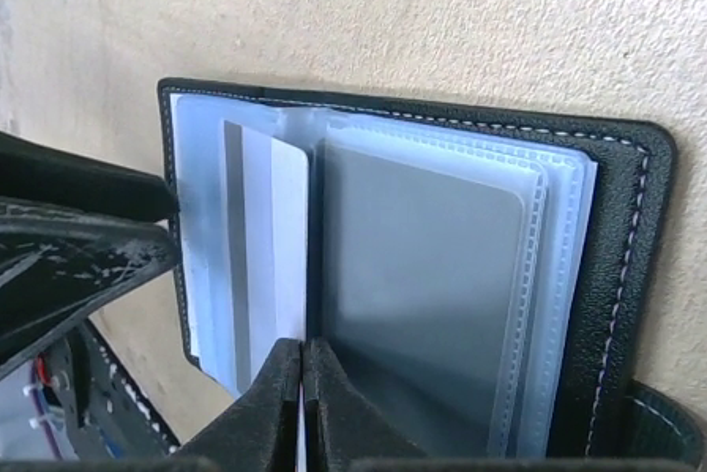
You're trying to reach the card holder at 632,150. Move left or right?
right
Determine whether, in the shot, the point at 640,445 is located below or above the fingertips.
below
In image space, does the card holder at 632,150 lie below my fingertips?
no
